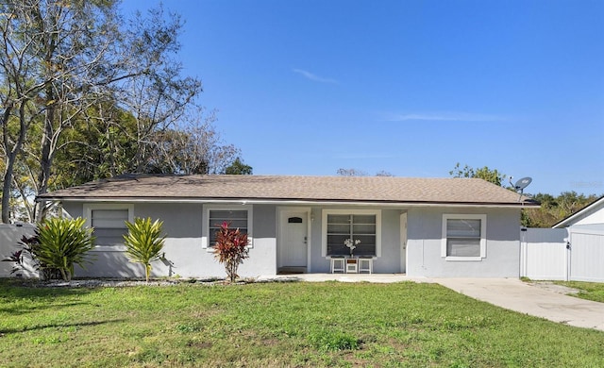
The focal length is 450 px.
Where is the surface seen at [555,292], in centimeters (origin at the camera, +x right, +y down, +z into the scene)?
(665, 286, 1171)

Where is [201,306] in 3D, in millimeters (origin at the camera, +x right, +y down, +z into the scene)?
(-1970, 2395, 8742)

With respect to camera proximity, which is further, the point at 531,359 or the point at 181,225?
the point at 181,225

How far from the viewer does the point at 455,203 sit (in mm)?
13719

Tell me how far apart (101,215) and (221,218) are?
374 cm

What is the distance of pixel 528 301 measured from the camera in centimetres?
1023

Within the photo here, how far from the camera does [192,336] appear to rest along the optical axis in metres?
6.34

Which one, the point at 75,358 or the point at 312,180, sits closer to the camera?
the point at 75,358

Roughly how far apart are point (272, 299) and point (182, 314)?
2.19 metres

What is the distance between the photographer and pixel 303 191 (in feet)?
48.4

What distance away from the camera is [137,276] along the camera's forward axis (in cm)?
1382

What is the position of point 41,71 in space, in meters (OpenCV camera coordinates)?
(-9.92, -4.30, 17.02)

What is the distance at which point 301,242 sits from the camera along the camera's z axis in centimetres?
1545

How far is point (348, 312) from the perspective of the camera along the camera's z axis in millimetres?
8102

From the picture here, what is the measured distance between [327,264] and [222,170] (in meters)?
20.9

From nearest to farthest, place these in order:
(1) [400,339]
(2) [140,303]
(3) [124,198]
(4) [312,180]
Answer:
(1) [400,339]
(2) [140,303]
(3) [124,198]
(4) [312,180]

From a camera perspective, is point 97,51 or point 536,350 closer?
point 536,350

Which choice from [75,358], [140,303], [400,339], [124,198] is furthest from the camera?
[124,198]

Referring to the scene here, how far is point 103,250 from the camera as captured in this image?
545 inches

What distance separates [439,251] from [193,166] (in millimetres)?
20841

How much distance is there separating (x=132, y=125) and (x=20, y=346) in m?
22.7

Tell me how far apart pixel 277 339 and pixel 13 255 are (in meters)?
10.7

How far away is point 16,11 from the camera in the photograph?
14562 mm
